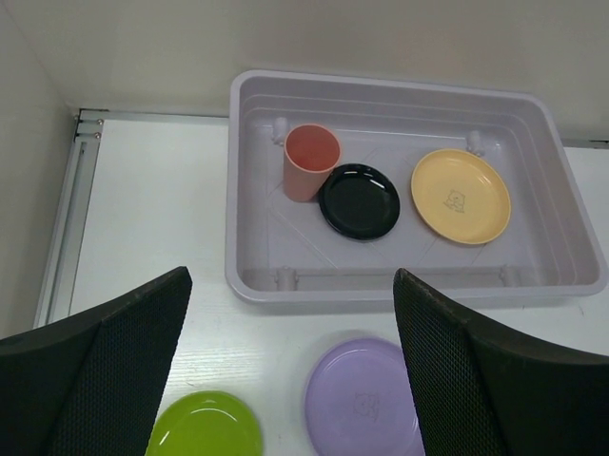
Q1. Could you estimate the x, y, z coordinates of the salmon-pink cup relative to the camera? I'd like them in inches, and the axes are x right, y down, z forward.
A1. (0.5, -5.3, 23.8)

